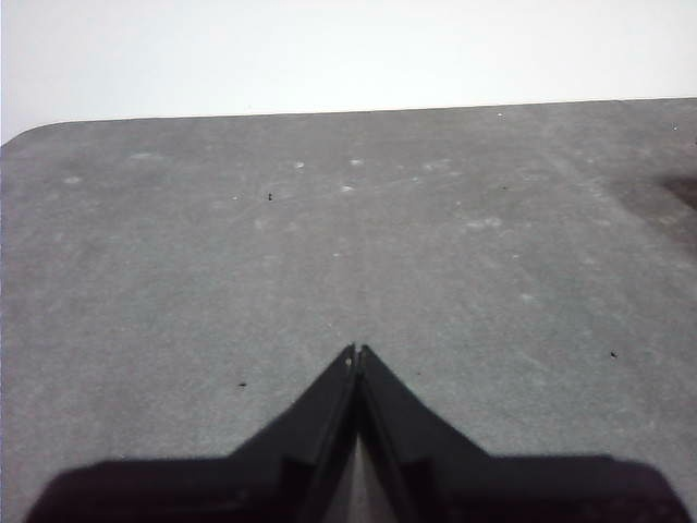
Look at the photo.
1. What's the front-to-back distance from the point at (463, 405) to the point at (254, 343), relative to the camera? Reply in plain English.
Along the viewing axis, the point at (254, 343) lies beyond the point at (463, 405) by 4.2 cm.
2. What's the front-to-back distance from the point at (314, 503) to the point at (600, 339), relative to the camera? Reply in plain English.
Along the viewing axis, the point at (600, 339) lies beyond the point at (314, 503) by 22.8 cm.
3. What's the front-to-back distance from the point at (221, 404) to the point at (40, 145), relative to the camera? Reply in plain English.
Along the viewing axis, the point at (40, 145) lies beyond the point at (221, 404) by 33.2 cm.
